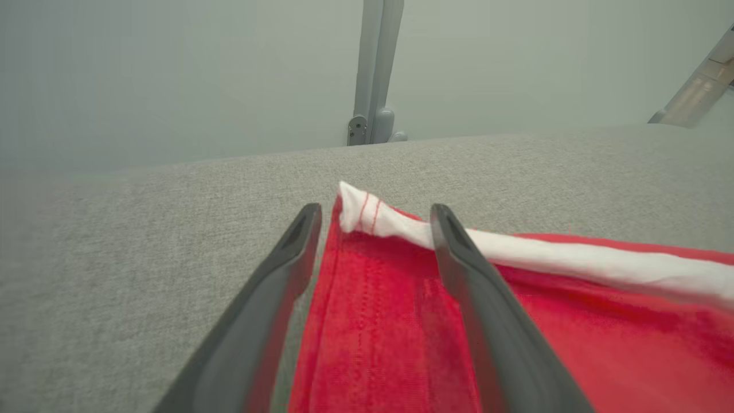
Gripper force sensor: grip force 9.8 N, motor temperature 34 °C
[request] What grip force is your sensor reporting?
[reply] 9.8 N
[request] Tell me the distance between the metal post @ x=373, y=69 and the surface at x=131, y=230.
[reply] 431 mm.
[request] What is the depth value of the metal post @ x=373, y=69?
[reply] 476 mm.
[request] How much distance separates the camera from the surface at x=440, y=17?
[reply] 454 mm.
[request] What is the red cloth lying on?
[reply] A grey, fabric-like surface
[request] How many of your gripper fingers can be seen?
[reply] Two
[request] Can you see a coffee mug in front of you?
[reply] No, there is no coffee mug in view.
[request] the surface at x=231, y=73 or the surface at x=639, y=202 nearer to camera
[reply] The surface at x=639, y=202.
